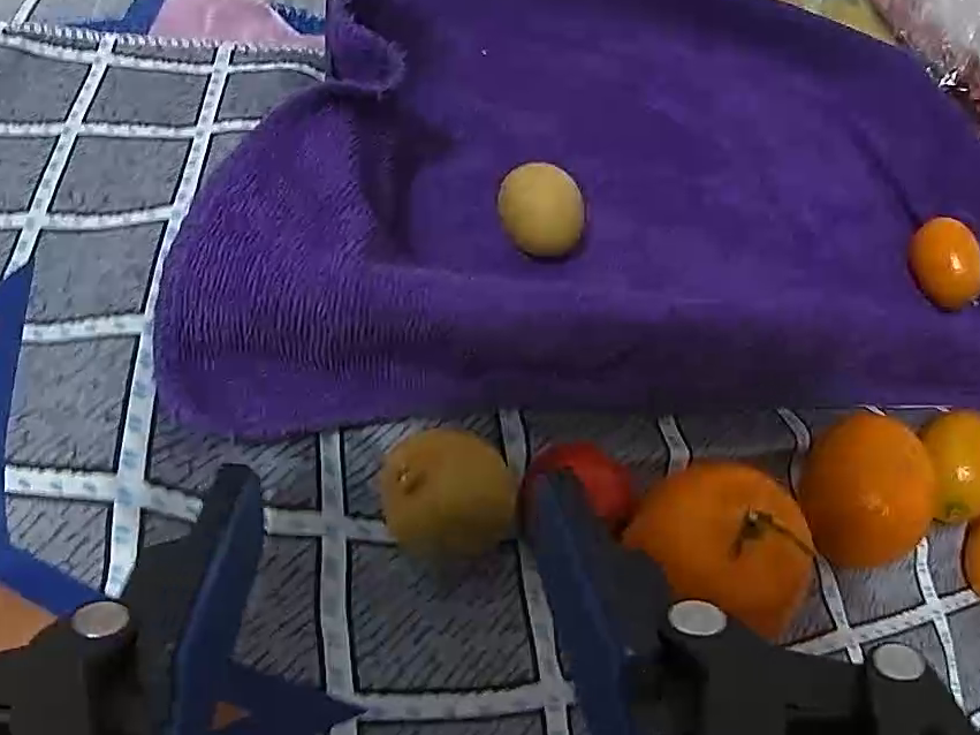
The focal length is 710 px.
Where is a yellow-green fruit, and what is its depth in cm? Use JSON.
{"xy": [449, 489], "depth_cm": 12.9}
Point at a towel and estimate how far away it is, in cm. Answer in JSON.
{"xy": [756, 156], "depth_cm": 25.3}
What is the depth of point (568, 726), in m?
0.117
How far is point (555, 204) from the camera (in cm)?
18.1
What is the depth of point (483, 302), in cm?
13.9
